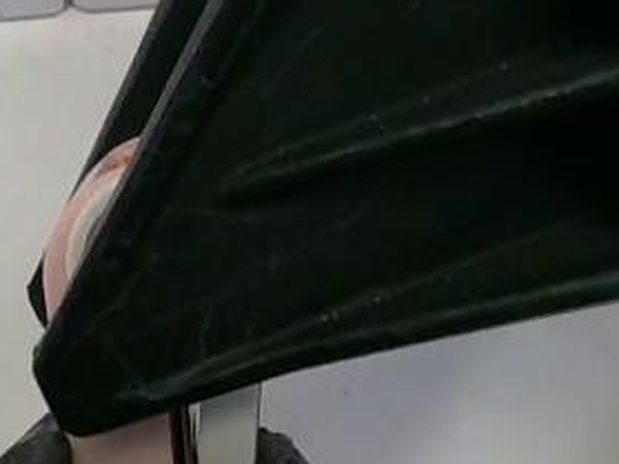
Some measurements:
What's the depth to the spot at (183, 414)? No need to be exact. roughly 13 centimetres
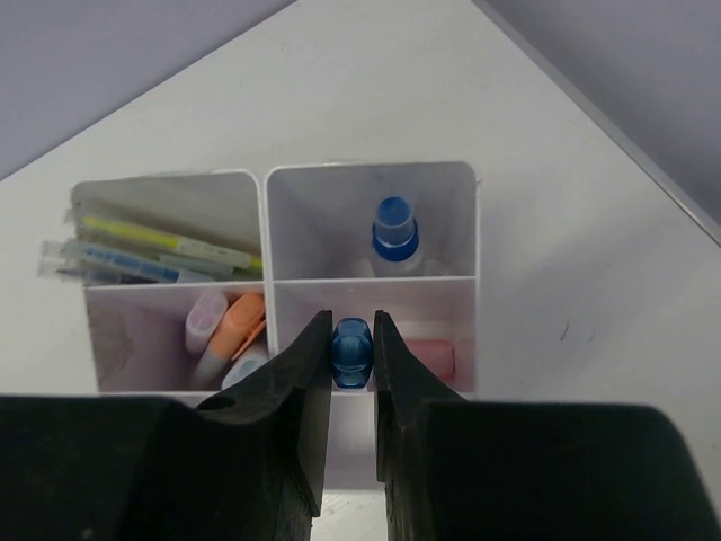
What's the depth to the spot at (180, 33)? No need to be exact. roughly 37 centimetres
